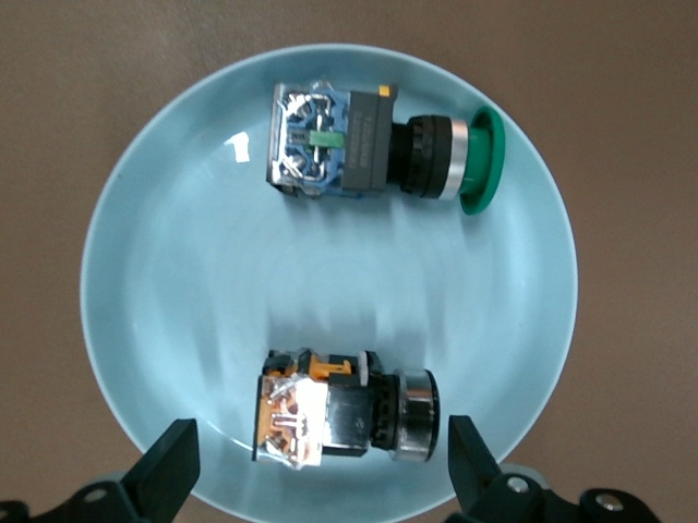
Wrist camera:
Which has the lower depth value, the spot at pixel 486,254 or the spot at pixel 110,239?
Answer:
spot at pixel 110,239
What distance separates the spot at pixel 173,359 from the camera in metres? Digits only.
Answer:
0.170
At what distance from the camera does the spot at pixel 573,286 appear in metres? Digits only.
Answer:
0.165
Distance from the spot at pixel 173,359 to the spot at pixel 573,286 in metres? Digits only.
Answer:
0.161
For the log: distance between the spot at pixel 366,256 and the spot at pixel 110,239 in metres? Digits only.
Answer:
0.095
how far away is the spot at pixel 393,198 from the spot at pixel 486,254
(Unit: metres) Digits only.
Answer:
0.046
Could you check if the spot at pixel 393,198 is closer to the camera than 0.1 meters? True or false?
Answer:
false
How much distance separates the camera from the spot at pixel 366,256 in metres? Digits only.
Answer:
0.173
